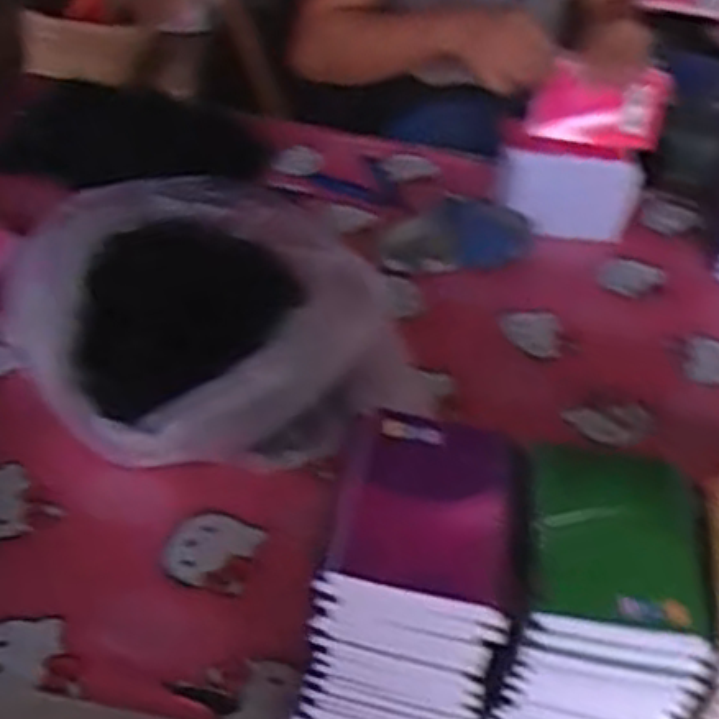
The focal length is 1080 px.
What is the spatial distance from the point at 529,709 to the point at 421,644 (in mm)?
78

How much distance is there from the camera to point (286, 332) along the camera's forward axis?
0.884 meters

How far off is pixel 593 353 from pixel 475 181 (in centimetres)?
33.2

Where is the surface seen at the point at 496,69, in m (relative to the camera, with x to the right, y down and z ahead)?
(0.154, -0.327, 1.264)

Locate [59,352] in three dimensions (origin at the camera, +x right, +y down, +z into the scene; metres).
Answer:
(-0.262, -0.007, 0.936)

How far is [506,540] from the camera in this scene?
557mm

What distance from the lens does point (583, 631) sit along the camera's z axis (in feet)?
1.718

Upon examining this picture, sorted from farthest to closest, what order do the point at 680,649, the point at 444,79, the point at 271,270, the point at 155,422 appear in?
the point at 444,79
the point at 271,270
the point at 155,422
the point at 680,649

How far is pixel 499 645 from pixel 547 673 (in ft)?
0.116

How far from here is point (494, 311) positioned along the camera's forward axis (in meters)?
1.141

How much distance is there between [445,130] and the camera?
1399mm

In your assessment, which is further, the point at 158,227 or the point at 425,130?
the point at 425,130

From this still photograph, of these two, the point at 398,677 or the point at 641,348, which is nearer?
the point at 398,677

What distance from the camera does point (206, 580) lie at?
2.627ft

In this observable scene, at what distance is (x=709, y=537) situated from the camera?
584 millimetres

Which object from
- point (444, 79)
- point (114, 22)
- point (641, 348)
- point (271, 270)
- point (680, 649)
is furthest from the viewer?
point (114, 22)

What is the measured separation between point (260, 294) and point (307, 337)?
2.16 inches

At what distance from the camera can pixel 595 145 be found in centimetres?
124.6

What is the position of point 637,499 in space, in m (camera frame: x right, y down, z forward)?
(0.151, 0.077, 0.594)

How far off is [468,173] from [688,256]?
0.283 metres

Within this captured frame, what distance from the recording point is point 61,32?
2.745 metres

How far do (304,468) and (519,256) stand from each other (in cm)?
42.7

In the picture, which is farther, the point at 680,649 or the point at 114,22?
the point at 114,22
